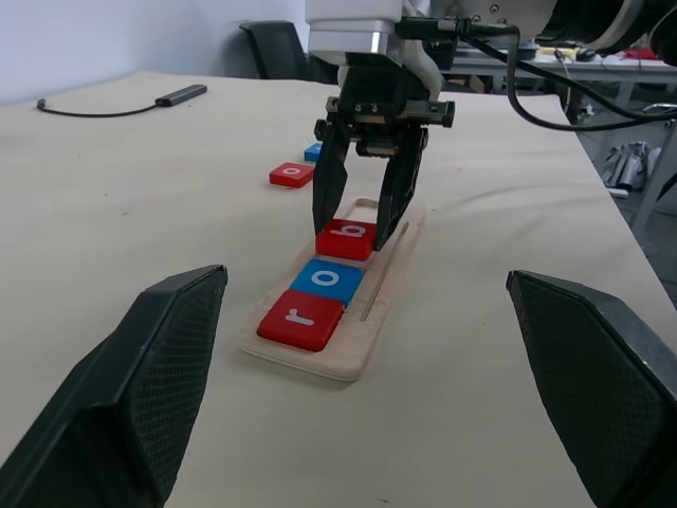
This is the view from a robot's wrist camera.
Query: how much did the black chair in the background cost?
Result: Can't tell from a photo.
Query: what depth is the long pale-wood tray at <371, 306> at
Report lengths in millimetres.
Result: 233 mm
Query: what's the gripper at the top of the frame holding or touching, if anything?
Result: It has a red block with a white letter on it between its fingers.
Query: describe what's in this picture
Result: A robot gripper is placing a red letter block into a wooden tray on a pale table, with other red and blue letter blocks nearby and a second gripper's dark jaws in the foreground.
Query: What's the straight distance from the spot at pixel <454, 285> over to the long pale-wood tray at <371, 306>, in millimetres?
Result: 61 mm
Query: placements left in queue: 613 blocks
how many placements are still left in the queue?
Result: There are 613 blocks left to place.
